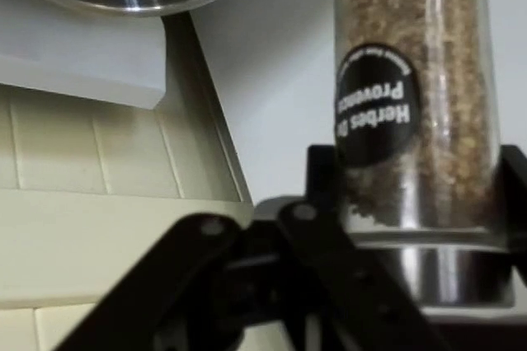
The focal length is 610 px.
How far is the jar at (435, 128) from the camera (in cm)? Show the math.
Real span ≈ 4.1 cm
Opposite edges: (335, 138), (498, 123)
Apparent span = √((498 − 335)² + (138 − 123)²) = 164 px
Distance from the camera = focal length × real span ÷ apparent span = 610 × 4.1 ÷ 164 = 15.2 cm
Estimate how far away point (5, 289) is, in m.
0.466
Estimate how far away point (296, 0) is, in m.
0.632
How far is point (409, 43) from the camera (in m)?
0.149
